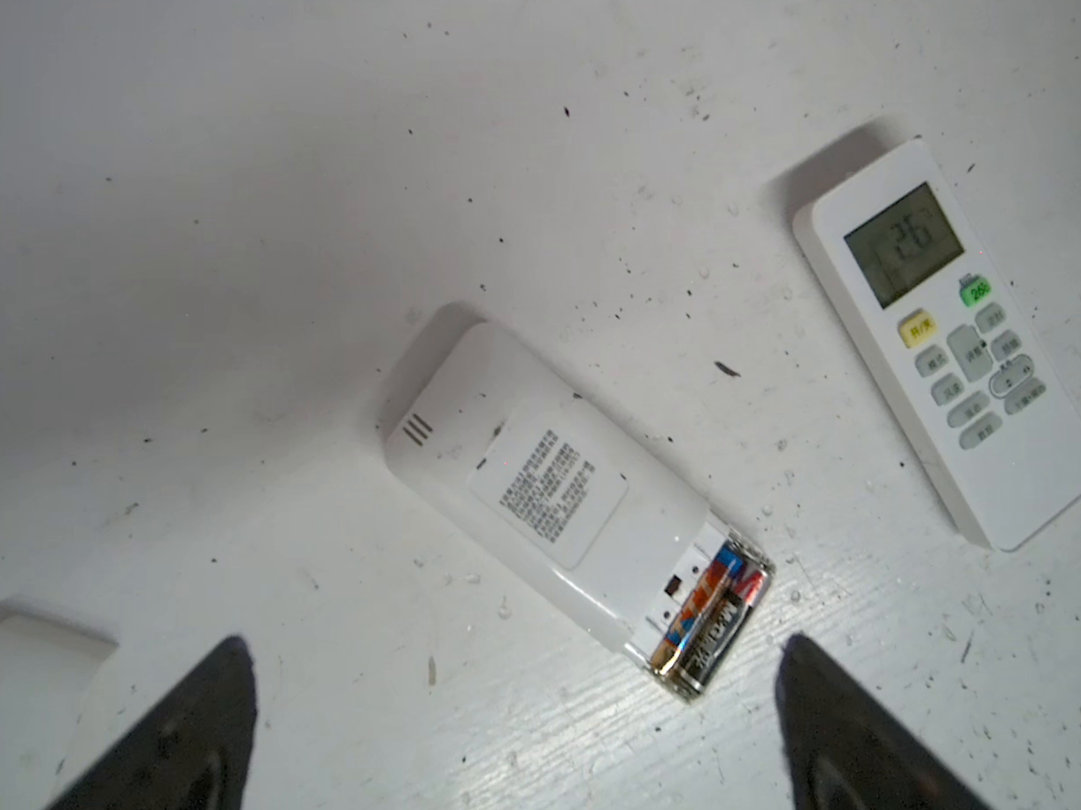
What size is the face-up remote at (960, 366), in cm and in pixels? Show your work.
Actual span: about 12.8 cm
Edge pixels: (853, 174), (1047, 521)
Span in pixels = sqrt((1047 - 853)^2 + (521 - 174)^2) = 398 px
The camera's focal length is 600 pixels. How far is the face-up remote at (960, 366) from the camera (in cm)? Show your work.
Distance from the camera = focal length * actual span / span in pixels = 600 * 12.8 / 398 = 19.3 cm
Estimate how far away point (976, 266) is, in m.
0.206
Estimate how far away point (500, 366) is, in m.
0.185
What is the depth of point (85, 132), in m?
0.192
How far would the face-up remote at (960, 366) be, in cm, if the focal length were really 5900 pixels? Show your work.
Distance from the camera = focal length * actual span / span in pixels = 5900 * 12.8 / 398 = 189.7 cm
